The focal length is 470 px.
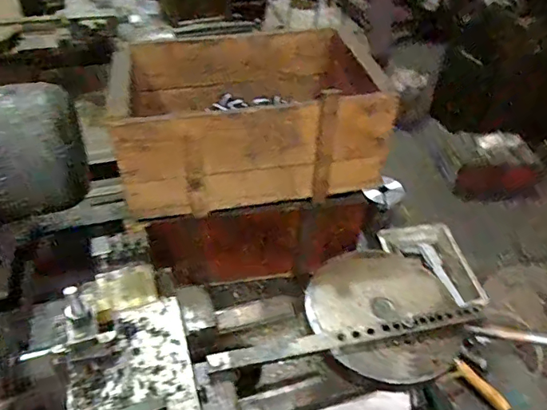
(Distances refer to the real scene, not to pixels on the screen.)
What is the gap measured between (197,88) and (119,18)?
0.61m

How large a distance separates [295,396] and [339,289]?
147 millimetres

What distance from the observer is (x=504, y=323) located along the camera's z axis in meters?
1.41

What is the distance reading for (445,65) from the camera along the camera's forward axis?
8.098 feet

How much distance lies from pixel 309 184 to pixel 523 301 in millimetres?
1331

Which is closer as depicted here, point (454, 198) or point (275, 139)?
point (275, 139)

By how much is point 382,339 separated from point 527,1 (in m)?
2.00

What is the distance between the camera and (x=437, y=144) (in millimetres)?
2364

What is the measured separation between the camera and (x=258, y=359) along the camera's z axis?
516 mm

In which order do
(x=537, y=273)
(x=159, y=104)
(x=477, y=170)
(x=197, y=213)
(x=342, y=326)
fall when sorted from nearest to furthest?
(x=342, y=326) → (x=197, y=213) → (x=159, y=104) → (x=537, y=273) → (x=477, y=170)

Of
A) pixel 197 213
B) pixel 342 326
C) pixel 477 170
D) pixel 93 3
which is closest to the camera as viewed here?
pixel 342 326

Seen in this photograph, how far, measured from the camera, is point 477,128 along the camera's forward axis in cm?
246.2

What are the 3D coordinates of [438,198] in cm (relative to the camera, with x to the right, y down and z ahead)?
(74.1, -3.1, 210.5)

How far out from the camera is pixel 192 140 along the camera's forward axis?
566 mm

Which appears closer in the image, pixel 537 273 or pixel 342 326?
pixel 342 326

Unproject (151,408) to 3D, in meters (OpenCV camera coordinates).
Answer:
(-0.110, 0.182, 0.422)

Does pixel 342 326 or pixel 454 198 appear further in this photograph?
pixel 454 198

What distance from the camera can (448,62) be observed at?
2458 mm

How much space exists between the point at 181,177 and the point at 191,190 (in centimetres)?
2.5

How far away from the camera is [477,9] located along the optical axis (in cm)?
214.2

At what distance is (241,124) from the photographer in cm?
56.4

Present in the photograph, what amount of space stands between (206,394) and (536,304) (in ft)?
5.00

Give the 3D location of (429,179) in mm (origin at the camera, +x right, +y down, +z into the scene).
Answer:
(701, -117, 2111)
